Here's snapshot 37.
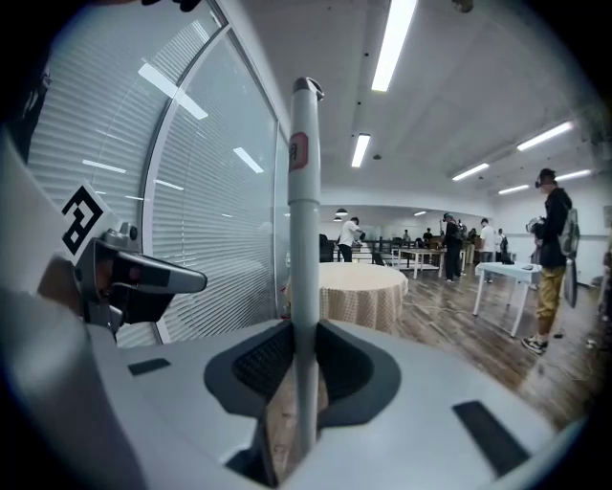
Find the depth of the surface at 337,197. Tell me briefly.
4.366m.
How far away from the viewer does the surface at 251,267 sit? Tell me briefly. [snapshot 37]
Roughly 0.993m.
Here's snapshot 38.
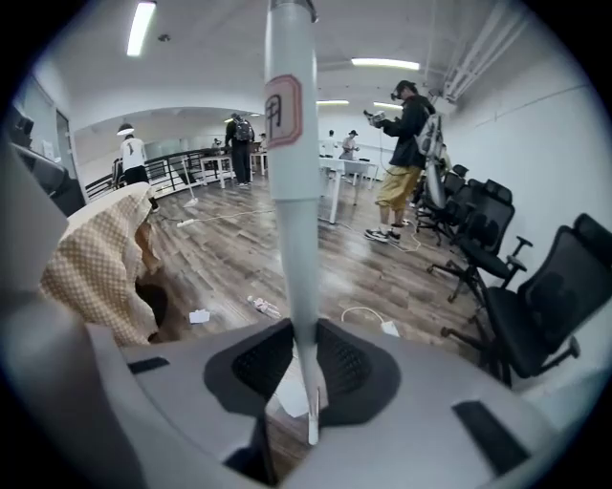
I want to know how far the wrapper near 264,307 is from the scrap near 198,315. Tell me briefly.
Somewhere around 0.437m.
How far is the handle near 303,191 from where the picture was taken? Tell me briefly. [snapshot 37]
Around 0.098m.
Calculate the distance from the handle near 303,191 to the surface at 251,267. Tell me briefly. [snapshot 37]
Estimated: 0.999m.
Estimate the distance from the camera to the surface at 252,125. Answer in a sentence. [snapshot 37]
The surface at 252,125 sits about 0.841m away.
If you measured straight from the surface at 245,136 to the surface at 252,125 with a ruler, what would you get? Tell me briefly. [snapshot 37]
Somewhere around 0.155m.
